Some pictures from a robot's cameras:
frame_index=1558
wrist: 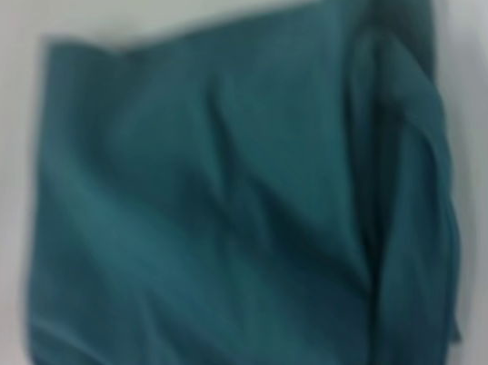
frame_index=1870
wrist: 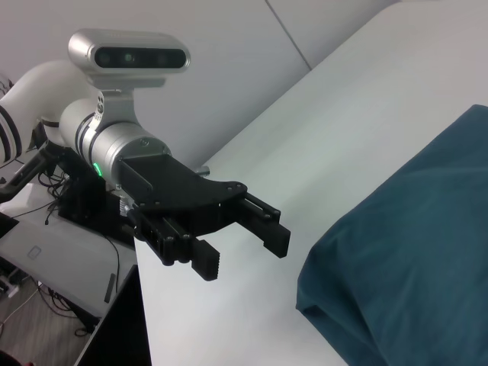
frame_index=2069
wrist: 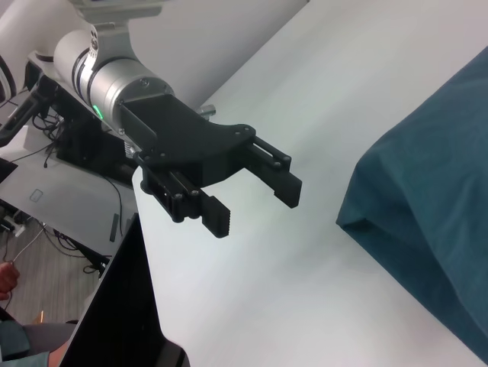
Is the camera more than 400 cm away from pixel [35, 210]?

no

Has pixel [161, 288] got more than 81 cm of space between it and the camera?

no

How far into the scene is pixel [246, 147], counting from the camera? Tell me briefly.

Its depth is about 32.4 cm.

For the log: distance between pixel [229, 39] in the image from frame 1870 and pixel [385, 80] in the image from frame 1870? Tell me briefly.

Close to 30.1 cm.

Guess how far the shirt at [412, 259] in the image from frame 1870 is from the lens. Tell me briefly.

Somewhere near 36.8 cm.

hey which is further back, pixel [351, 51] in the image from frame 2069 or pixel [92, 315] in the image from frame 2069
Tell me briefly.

Pixel [92, 315] in the image from frame 2069 is further.

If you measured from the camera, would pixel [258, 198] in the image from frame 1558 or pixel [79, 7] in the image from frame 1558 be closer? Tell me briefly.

Pixel [258, 198] in the image from frame 1558 is nearer.

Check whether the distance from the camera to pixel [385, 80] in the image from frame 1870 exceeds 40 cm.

yes

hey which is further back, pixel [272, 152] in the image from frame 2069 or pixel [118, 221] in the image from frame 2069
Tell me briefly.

Pixel [118, 221] in the image from frame 2069 is further.

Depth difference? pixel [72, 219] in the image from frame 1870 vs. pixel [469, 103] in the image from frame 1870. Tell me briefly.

My estimate is 156.8 cm.

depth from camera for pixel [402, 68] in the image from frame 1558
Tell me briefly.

26.7 cm or so.

